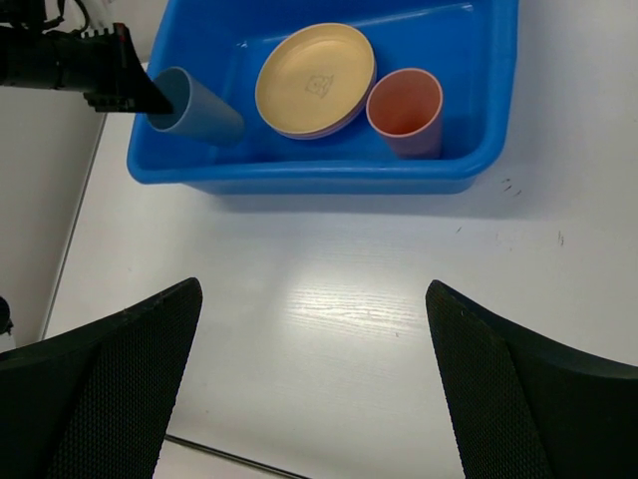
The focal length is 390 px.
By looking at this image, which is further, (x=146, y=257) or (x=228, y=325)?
(x=146, y=257)

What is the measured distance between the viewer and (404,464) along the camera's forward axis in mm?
466

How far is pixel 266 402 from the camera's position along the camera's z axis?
0.550 meters

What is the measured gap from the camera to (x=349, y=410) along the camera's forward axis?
0.506 meters

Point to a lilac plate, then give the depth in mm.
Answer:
[339,126], 576 mm

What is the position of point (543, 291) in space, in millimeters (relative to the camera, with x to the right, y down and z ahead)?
(256, 65, 460)

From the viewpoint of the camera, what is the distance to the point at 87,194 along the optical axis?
80.7cm

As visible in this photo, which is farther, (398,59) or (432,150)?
(398,59)

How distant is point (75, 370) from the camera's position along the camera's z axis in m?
0.076

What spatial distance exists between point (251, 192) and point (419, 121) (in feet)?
0.921

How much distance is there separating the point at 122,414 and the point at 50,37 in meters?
0.457

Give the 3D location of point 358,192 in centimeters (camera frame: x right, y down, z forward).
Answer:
(4.4, -6.4, 56.2)

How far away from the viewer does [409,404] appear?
0.482m

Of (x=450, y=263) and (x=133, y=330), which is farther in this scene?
(x=450, y=263)

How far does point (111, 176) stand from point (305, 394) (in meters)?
0.593

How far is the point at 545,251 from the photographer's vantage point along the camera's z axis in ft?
1.540

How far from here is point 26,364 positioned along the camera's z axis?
0.068 m

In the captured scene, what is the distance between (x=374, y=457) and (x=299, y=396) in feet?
0.403
